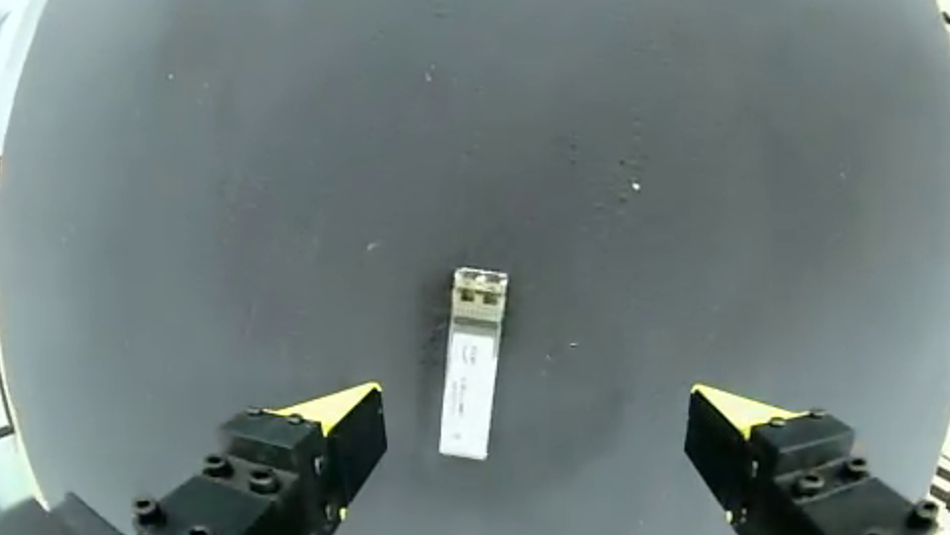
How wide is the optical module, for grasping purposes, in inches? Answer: 0.6 inches
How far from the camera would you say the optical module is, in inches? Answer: 4.5 inches
